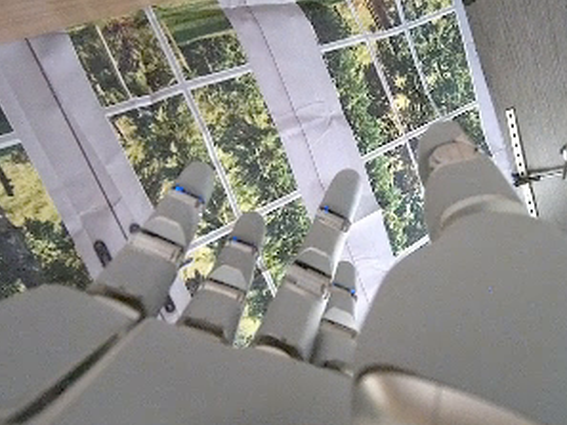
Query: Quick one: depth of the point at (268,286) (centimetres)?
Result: 68.1
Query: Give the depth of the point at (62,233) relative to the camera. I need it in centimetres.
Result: 56.7
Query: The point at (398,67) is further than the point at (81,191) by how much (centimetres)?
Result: 29.9
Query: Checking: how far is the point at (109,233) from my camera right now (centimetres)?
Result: 58.6
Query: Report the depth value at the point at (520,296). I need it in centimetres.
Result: 5.1
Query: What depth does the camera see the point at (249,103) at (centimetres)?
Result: 69.9
